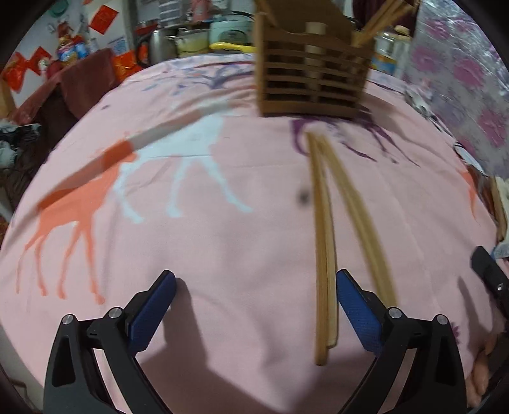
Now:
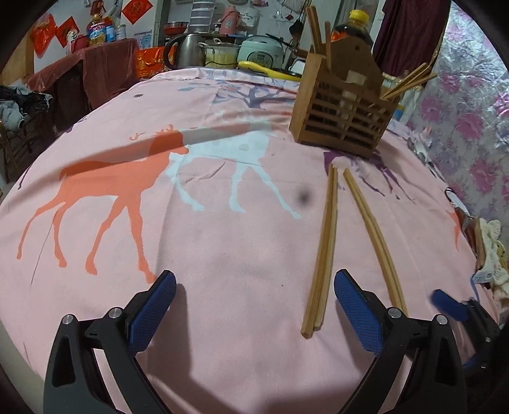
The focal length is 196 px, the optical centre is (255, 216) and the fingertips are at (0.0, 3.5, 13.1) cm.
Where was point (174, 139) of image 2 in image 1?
[123, 148]
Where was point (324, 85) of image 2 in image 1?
[274, 44]
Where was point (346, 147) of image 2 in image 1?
[321, 110]
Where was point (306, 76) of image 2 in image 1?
[255, 40]
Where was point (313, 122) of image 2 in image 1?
[275, 89]
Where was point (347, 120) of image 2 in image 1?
[315, 78]
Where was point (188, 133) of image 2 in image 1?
[137, 138]
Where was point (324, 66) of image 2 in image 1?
[268, 22]
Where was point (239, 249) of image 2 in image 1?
[172, 261]
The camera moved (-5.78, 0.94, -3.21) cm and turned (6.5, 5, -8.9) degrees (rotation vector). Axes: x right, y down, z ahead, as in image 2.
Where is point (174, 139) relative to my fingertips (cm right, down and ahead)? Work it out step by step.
Match in image 1: (123, 148)
Lens distortion: too large to triangulate
Depth ≈ 20.6 cm
Right of the camera ≈ -9.6 cm
Down from the camera ≈ -9.1 cm
Offset = (right, down, depth) - fingertips = (-9.6, -9.1, 20.6) - (0.0, 3.5, 13.1) = (-9.6, -12.6, 7.5) cm
Between the fingers? no
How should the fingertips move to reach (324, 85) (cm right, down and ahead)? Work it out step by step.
Match in image 1: (274, 44)
Lens distortion: too large to triangulate
Depth ≈ 20.2 cm
Right of the camera ≈ 9.0 cm
Down from the camera ≈ -17.1 cm
Offset = (right, down, depth) - fingertips = (9.0, -17.1, 20.2) - (0.0, 3.5, 13.1) = (9.0, -20.6, 7.1) cm
Between the fingers? no
